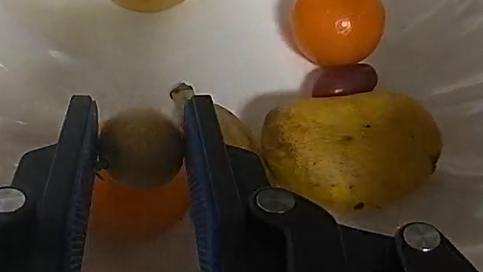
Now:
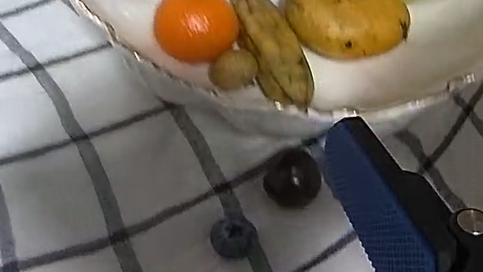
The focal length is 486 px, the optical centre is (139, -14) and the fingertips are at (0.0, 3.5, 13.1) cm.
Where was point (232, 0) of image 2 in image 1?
[181, 117]
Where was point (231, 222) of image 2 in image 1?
out of view
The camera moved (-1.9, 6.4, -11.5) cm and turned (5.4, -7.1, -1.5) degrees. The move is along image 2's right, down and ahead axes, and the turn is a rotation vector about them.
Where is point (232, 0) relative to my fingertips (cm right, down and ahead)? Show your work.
Match in image 1: (181, 117)
Lens distortion: small
Corrected for the turn = (181, 117) rotated by (-5.4, 7.1, 1.5) degrees = (241, 173)
Disparity in y = 173 − 0 = 173 px
Pixels from centre = 173 − (-14) = 187 px
Depth = (focal length × move down − pixels from centre × move ahead) / disparity = (486 × 6.4 − 187 × (-11.5)) / 173 = (3110.4 − (-2150.5)) / 173 = 5260.9 / 173 = 30.4 cm
Right of the camera = (x − centre x) × depth / focal length = (232 − 139) × 30.4 / 486 = 5.8 cm
Down from the camera = (y − centre y) × depth / focal length = (0 − (-14)) × 30.4 / 486 = 0.9 cm
Offset = (right, down, depth) − fingertips = (5.8, 0.9, 30.4) − (0.0, 3.5, 13.1) = (5.8, -2.6, 17.3) cm
Between the fingers? no
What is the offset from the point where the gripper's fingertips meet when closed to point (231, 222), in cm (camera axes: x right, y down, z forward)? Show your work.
Match in image 1: out of view, so can't triangulate
Depth ≈ 20.1 cm
Right of the camera ≈ 4.2 cm
Down from the camera ≈ 10.8 cm
Offset = (right, down, depth) − fingertips = (4.2, 10.8, 20.1) − (0.0, 3.5, 13.1) = (4.2, 7.3, 7.0) cm
Between the fingers? no
